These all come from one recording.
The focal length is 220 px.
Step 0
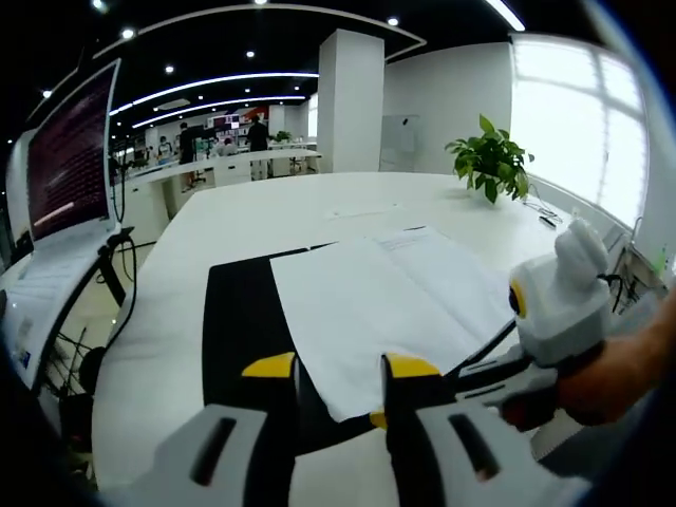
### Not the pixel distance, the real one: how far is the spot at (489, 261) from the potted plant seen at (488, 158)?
578 millimetres or so.

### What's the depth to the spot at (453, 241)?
Close to 438 millimetres.

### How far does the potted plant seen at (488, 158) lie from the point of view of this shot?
The potted plant seen at (488, 158) sits about 691 millimetres away.

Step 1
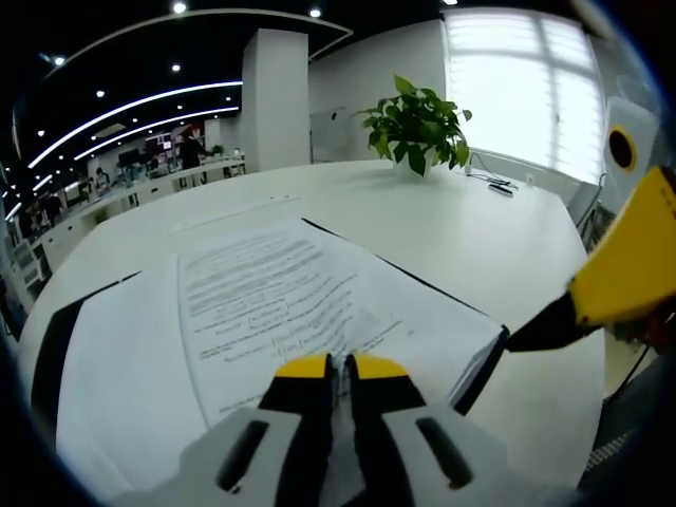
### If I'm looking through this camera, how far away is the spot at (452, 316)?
142 millimetres, roughly.

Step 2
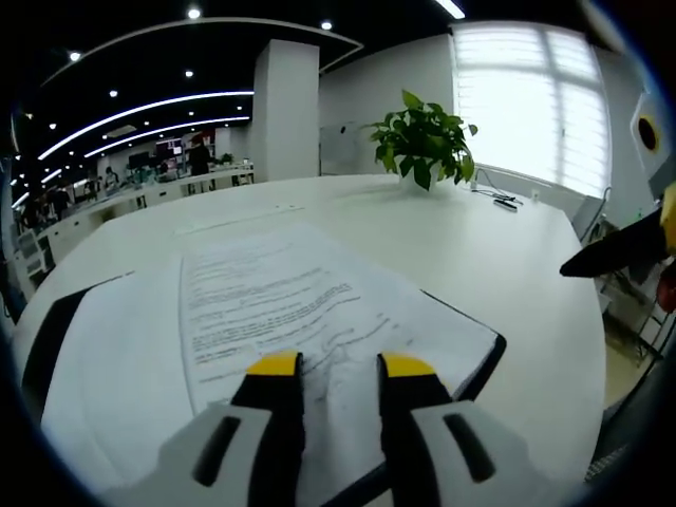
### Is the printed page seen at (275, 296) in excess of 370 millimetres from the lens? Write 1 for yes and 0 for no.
0

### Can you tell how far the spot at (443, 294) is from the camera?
About 193 millimetres from the camera.

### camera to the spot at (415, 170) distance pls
I'd say 624 millimetres.

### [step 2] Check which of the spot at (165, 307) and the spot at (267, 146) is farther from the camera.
The farther one is the spot at (267, 146).

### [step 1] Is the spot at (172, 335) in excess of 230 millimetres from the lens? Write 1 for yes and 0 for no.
0

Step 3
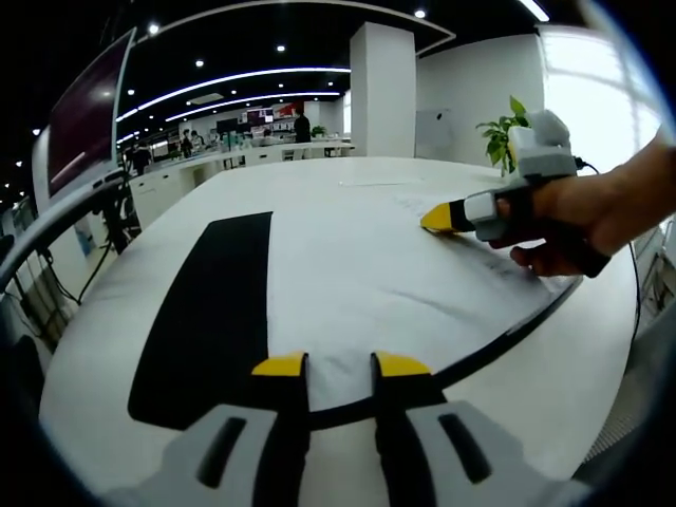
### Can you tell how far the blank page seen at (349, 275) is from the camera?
It's about 191 millimetres away.

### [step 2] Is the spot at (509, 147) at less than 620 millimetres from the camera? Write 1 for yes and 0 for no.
0

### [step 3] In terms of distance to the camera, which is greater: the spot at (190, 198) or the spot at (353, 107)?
My answer is the spot at (353, 107).

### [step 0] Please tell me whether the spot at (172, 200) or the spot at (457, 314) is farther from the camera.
I'd go with the spot at (172, 200).

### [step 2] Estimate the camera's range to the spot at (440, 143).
Roughly 533 millimetres.

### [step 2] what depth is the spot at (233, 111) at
Depth: 5062 millimetres.

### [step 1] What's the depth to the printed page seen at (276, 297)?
167 millimetres, roughly.

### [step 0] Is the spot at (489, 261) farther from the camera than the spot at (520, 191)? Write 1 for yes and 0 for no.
0

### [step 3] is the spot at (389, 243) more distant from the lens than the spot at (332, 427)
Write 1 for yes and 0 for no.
1

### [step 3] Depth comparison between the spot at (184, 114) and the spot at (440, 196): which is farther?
The spot at (184, 114) lies farther out.

